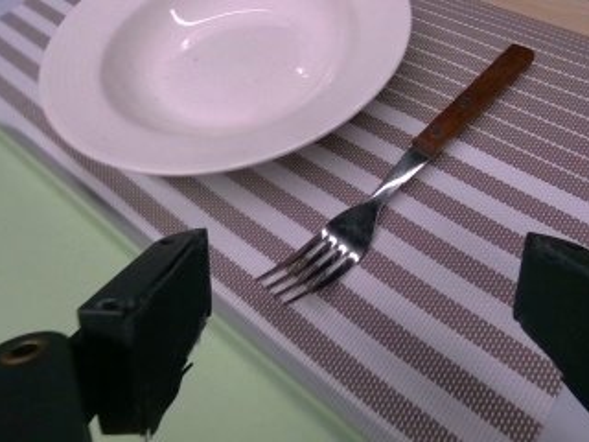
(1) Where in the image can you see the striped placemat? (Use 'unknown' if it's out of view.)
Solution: (523, 185)
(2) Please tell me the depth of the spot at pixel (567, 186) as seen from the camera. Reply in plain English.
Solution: Around 0.187 metres.
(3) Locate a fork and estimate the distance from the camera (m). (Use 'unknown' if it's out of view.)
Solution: (385, 188), 0.199 metres
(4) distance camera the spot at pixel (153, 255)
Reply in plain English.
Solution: Depth: 0.083 metres.
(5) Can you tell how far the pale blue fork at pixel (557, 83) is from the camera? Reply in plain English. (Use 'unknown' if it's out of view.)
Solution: unknown
